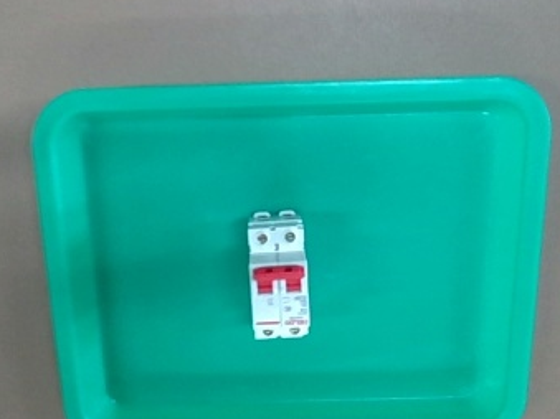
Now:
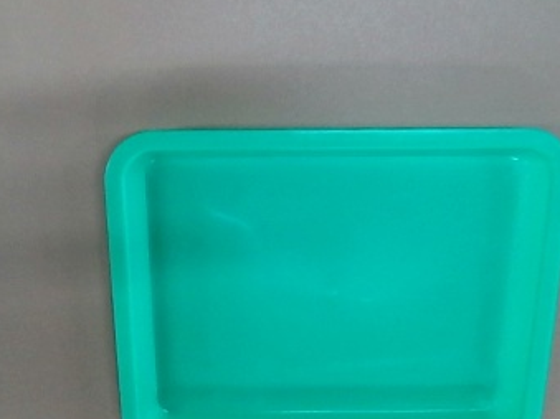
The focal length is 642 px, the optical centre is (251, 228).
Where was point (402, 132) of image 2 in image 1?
[358, 86]
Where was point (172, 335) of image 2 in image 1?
[119, 319]
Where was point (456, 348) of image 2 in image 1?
[431, 329]
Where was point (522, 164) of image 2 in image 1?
[496, 120]
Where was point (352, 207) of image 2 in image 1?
[309, 173]
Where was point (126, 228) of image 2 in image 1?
[58, 200]
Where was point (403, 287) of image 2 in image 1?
[370, 262]
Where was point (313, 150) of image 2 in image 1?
[263, 111]
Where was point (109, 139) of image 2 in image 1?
[40, 103]
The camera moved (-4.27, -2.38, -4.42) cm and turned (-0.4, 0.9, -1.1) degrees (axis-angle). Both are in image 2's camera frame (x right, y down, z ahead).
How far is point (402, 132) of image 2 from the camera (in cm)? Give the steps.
In image 1: (358, 86)
Lens distortion: small
Corrected for the turn = (358, 86) rotated by (0.4, -0.9, 1.1) degrees = (351, 84)
Parallax in x = 351 − 402 = -51 px
Pixels from centre = 351 − 251 = 100 px
Depth = (focal length × move right − pixels from centre × move ahead) / parallax = (642 × (-4.27) − 100 × (-4.42)) / (-51) = (-2741.34 − (-442)) / (-51) = -2299.34 / (-51) = 45.1 cm
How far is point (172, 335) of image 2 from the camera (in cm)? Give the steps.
In image 1: (119, 319)
Lens distortion: small
Corrected for the turn = (119, 319) rotated by (0.4, -0.9, 1.1) degrees = (107, 312)
Parallax in x = 107 − 172 = -65 px
Pixels from centre = 107 − 251 = -144 px
Depth = (focal length × move right − pixels from centre × move ahead) / parallax = (642 × (-4.27) − (-144) × (-4.42)) / (-65) = (-2741.34 − 636.48) / (-65) = -3377.82 / (-65) = 52.0 cm
